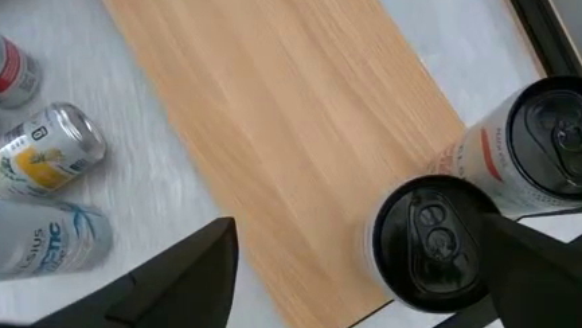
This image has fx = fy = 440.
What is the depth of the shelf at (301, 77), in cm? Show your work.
Actual size ≈ 19.2 cm
Opposite edges: (186, 143), (394, 25)
Size in the image = √((394 - 186)² + (143 - 25)²) = 239 px
Depth = focal length × actual size / size in the image = 440 × 19.2 / 239 = 35.3 cm
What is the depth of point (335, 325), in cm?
31.3
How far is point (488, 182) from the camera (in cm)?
20.2
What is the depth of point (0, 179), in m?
0.326
